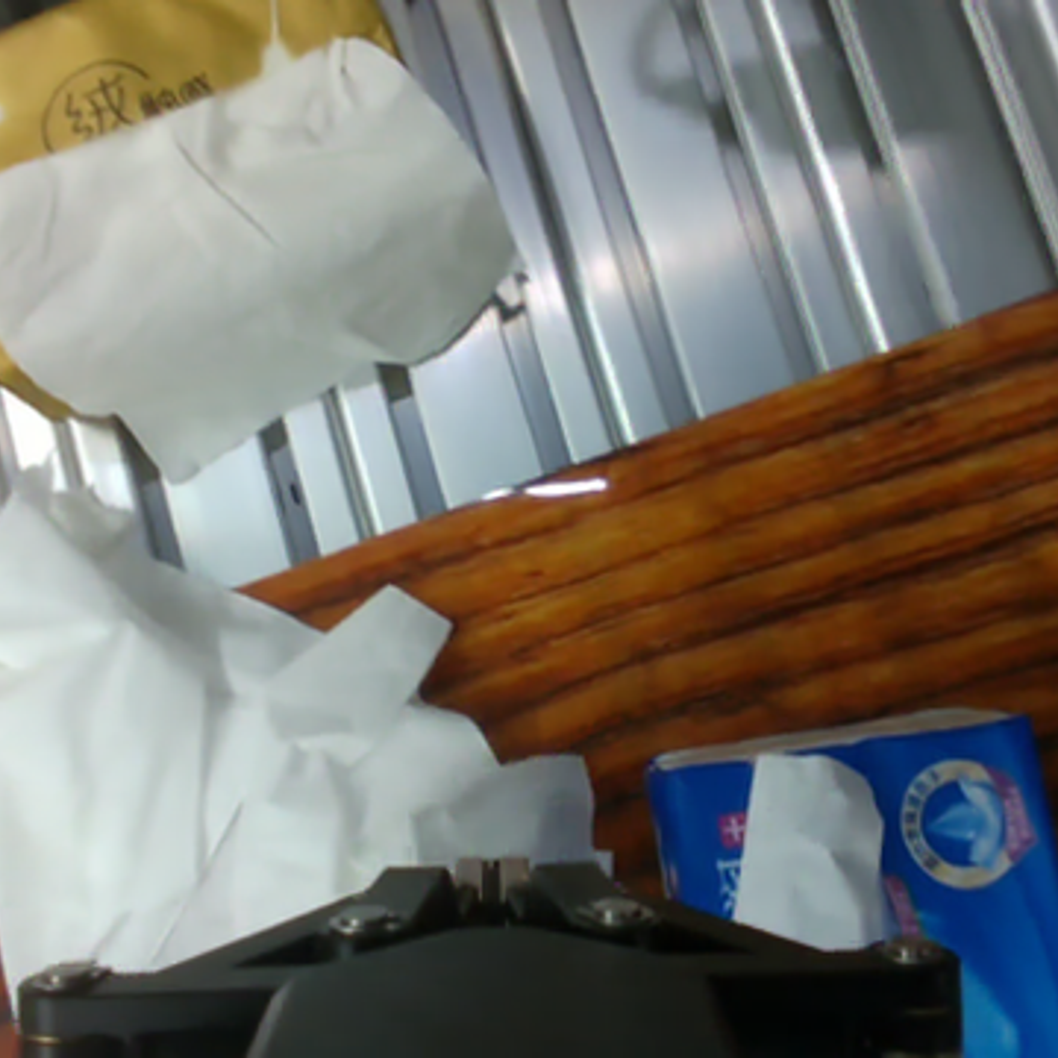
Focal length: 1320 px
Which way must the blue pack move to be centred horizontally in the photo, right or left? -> left
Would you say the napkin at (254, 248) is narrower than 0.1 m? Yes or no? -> Yes
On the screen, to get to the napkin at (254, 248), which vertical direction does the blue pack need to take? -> up
